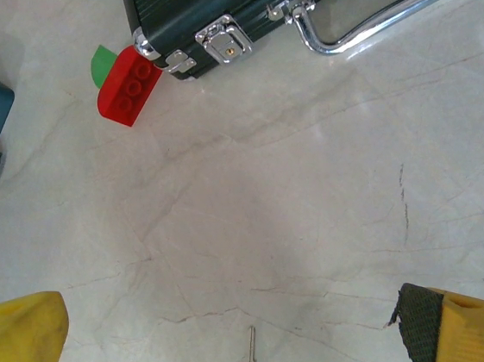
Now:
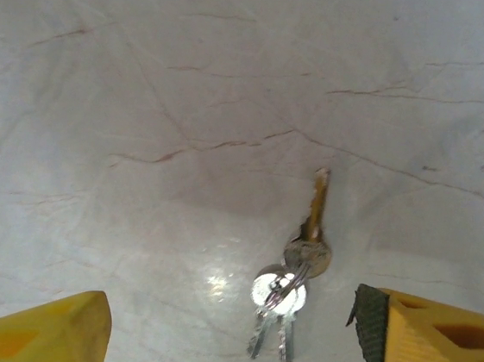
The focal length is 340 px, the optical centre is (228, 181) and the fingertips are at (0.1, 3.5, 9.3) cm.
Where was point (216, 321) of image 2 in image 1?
out of view
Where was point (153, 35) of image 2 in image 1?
[178, 262]
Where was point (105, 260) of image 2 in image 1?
out of view
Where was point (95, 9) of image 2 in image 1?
[156, 250]
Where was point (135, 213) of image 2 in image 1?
[168, 350]
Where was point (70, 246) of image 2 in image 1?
out of view
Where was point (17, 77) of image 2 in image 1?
[122, 278]
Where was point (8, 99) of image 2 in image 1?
[117, 288]
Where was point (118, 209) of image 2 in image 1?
[161, 347]
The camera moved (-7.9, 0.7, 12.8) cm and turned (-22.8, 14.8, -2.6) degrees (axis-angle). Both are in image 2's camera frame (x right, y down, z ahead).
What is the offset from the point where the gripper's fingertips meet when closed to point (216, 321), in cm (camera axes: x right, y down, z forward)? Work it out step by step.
Match in image 1: out of view, so can't triangulate
Estimated depth ~ 13.3 cm
Right of the camera = (x - centre x) * depth / focal length = (216 - 228) * 13.3 / 340 = -0.5 cm
Down from the camera = (y - centre y) * depth / focal length = (321 - 181) * 13.3 / 340 = 5.5 cm
From the fingertips = (right, down, depth) - fingertips = (-0.5, 5.5, 13.3) - (0.1, 3.5, 9.3) = (-0.6, 2.0, 4.0) cm
Would the fingertips close on that exact spot? no
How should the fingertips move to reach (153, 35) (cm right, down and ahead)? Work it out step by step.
Match in image 1: (178, 262)
Lens distortion: small
Corrected for the turn = (178, 262) rotated by (22.8, -14.8, 2.6) degrees = (82, 120)
Parallax in y = 120 - 35 = 85 px
Pixels from centre = 120 - 181 = -61 px
Depth = (focal length * move down - pixels from centre * move ahead) / parallax = (340 * 0.7 - (-61) * 12.8) / 85 = (238 - (-780.8)) / 85 = 1018.8 / 85 = 12.0 cm
Right of the camera = (x - centre x) * depth / focal length = (153 - 228) * 12.0 / 340 = -2.6 cm
Down from the camera = (y - centre y) * depth / focal length = (35 - 181) * 12.0 / 340 = -5.2 cm
From the fingertips = (right, down, depth) - fingertips = (-2.6, -5.2, 12.0) - (0.1, 3.5, 9.3) = (-2.7, -8.7, 2.7) cm
Would the fingertips close on that exact spot? no
